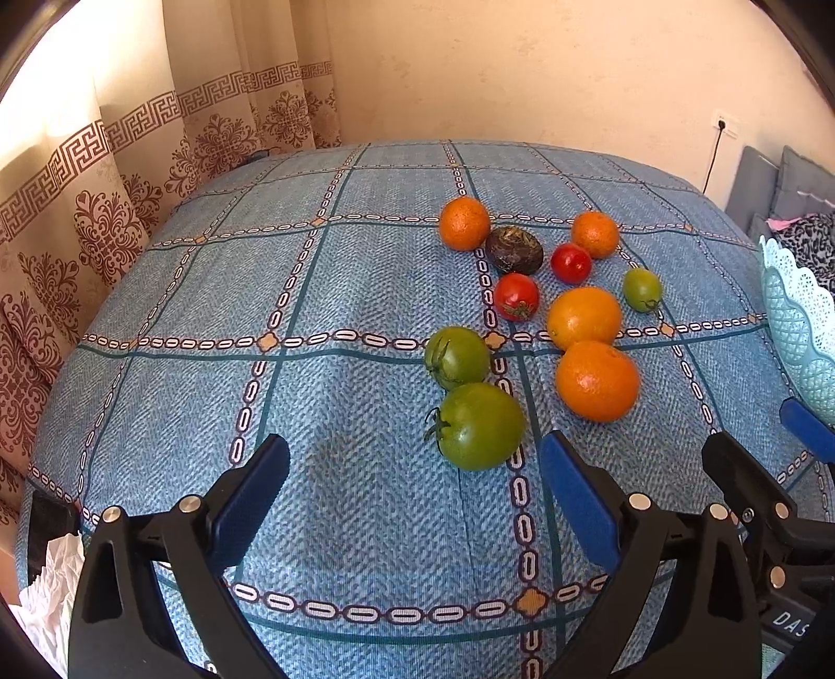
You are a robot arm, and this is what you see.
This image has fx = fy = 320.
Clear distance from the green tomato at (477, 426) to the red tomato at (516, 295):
2.4 inches
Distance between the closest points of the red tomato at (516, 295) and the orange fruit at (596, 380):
1.5 inches
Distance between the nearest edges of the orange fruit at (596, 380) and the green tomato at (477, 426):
1.0 inches
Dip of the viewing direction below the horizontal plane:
51 deg
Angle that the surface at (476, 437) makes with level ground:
34 deg
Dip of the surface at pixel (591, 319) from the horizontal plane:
32 deg
